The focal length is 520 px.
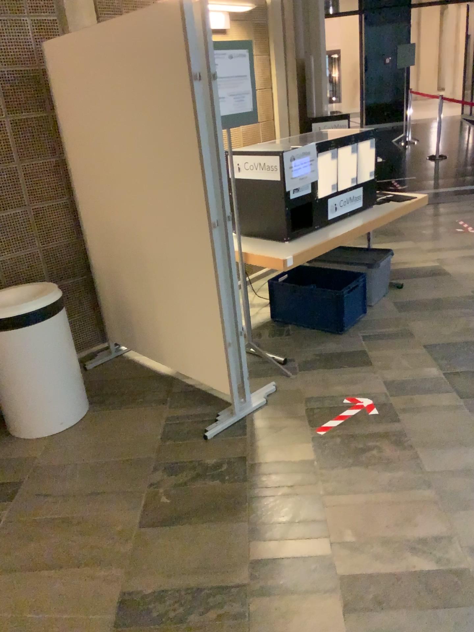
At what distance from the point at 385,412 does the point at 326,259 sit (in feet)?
5.34

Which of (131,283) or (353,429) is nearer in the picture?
(353,429)

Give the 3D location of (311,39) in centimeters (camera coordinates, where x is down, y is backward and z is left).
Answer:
(-250, -485, -70)

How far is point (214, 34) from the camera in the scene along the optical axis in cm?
264

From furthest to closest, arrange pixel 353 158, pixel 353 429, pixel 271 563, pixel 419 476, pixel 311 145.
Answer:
pixel 353 158 → pixel 311 145 → pixel 353 429 → pixel 419 476 → pixel 271 563

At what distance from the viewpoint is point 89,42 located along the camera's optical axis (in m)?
2.55

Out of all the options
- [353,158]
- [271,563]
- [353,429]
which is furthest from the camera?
[353,158]

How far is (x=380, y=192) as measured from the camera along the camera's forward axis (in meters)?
3.97

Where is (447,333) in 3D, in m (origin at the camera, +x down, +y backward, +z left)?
(0.15, -3.32, -1.34)

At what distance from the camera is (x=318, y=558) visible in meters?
1.87

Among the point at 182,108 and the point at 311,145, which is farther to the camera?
the point at 311,145

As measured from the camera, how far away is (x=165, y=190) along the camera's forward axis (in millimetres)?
2492

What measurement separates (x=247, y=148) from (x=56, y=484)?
2.06 meters

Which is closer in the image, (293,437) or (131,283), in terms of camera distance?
(293,437)

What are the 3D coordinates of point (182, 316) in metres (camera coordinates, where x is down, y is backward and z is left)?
(0.04, -2.78, 0.28)

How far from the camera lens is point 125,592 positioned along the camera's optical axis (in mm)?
1828

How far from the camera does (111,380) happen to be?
3297 millimetres

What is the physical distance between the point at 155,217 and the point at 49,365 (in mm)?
935

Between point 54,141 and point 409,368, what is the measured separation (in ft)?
8.18

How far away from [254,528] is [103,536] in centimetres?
60

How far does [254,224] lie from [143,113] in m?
1.02

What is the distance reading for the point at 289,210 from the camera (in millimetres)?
3084

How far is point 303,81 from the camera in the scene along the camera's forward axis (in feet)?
16.1
